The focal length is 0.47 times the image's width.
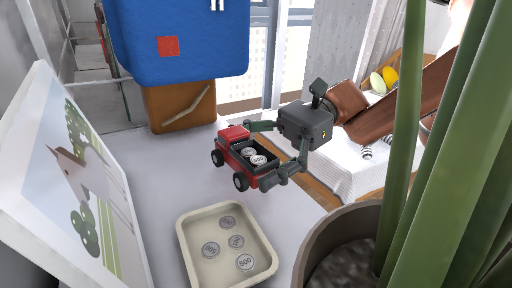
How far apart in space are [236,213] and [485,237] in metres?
0.335

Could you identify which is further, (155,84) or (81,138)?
(155,84)

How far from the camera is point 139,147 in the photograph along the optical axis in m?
0.549

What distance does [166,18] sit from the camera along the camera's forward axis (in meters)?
0.395

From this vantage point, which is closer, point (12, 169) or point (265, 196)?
point (12, 169)

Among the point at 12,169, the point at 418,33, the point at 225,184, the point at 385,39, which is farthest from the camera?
the point at 385,39

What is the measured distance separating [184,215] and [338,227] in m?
0.256

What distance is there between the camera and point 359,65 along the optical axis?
9.763 ft

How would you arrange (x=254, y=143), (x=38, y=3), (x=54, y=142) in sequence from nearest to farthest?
(x=54, y=142) < (x=254, y=143) < (x=38, y=3)

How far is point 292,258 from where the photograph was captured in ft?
1.084

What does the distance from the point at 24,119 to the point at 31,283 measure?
0.678 feet

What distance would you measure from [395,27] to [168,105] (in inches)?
131.34

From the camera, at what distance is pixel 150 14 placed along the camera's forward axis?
15.01 inches

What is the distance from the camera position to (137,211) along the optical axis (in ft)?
1.279

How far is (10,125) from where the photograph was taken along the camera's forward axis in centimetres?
17.0

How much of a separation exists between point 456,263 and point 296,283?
6.9 centimetres

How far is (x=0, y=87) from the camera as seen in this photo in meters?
0.338

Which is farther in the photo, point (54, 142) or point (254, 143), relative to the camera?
point (254, 143)

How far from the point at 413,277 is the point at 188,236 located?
0.323 metres

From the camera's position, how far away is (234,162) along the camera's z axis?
39.5cm

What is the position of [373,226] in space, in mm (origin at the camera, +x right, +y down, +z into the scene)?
(91, 64, 190)

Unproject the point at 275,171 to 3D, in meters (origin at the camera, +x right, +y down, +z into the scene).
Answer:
(0.029, 0.041, 0.366)

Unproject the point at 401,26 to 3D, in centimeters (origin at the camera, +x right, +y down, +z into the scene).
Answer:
(179.9, -145.3, 305.2)
